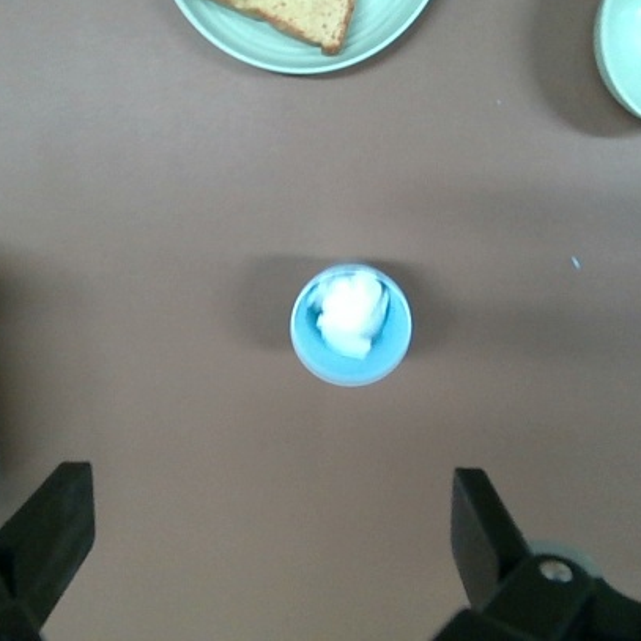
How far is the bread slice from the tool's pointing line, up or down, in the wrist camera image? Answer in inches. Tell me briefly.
8.3 inches up.
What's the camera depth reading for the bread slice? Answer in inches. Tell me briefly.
I'd say 16.2 inches.
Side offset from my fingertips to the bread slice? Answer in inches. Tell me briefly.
I'd say 0.5 inches right.
